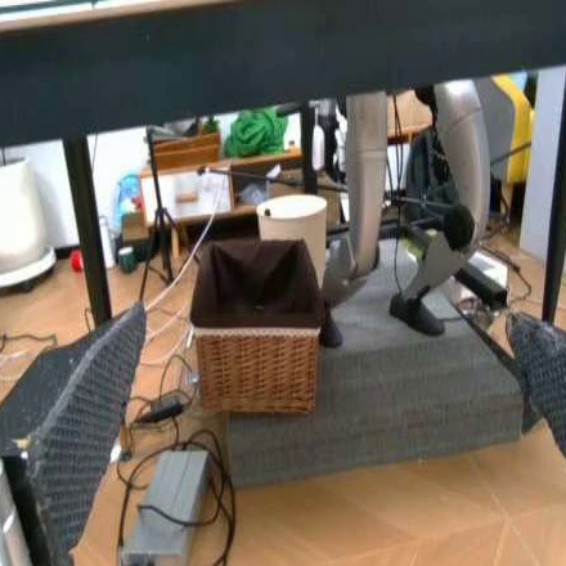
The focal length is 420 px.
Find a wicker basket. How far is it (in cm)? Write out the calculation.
Pixel: (256, 369)
Endpoints: (201, 371), (317, 371)
Apparent size = 317 - 201 = 116 px
Actual size ~ 28.2 cm
Depth = focal length * actual size / apparent size = 420 * 28.2 / 116 = 102.1 cm
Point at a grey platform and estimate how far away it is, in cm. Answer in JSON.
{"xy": [403, 395], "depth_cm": 108.0}
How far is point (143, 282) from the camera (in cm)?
211.8
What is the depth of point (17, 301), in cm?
212.8
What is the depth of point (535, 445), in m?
1.062
